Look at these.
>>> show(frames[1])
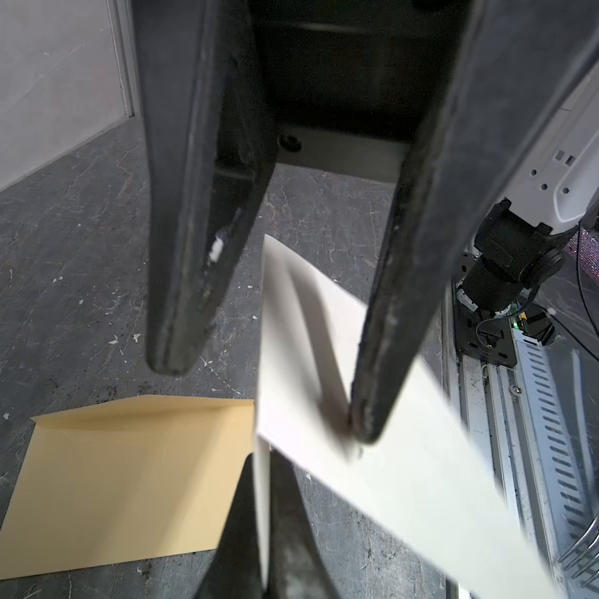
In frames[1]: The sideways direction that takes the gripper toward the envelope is left.
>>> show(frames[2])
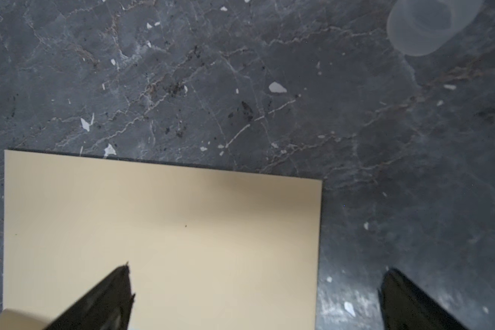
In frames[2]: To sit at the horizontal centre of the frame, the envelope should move right.
